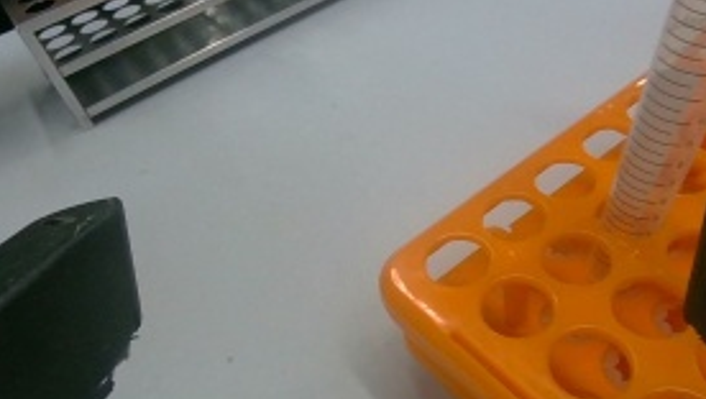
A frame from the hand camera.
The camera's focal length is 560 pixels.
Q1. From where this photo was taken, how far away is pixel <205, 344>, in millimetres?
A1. 216 millimetres

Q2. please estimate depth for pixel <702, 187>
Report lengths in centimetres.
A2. 15.6 centimetres

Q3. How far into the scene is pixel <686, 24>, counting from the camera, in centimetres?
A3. 10.8 centimetres

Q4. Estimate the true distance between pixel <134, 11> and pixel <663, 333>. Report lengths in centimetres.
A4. 36.0 centimetres

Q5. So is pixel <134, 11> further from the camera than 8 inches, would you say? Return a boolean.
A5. true

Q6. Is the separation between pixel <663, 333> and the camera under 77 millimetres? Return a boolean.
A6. false

